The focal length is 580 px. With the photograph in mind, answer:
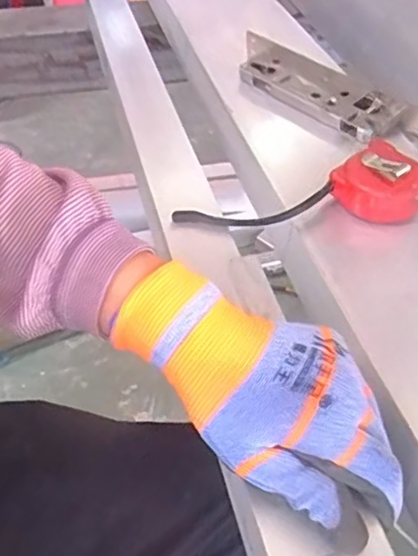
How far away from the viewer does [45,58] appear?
2.931 ft

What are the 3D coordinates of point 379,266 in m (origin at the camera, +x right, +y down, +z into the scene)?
(0.123, -0.008, 0.424)

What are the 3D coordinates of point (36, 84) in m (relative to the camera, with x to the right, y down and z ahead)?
(-0.274, -0.306, 0.919)

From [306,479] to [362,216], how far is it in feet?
0.808

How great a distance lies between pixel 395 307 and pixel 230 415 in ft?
0.572

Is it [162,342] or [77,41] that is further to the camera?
[77,41]

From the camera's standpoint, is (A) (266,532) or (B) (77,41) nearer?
(A) (266,532)

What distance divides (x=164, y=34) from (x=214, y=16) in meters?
0.117

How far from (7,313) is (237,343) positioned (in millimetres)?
127

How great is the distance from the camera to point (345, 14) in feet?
2.522

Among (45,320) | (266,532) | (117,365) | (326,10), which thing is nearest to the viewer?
(266,532)

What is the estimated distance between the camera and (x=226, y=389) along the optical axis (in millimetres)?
282

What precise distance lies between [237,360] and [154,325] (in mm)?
46

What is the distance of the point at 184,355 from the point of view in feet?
0.950

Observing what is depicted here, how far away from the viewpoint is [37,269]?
0.988 ft

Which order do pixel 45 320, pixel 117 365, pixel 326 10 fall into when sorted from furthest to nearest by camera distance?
pixel 117 365, pixel 326 10, pixel 45 320

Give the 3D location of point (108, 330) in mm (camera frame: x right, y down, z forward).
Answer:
(-55, 29, 312)

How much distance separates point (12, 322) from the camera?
1.025 ft

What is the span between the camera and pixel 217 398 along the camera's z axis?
28.3 cm

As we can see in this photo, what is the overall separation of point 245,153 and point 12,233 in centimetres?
28.9

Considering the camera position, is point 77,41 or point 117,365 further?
point 117,365

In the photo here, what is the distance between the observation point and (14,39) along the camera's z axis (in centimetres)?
85.2

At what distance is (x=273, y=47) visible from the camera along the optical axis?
63.8cm
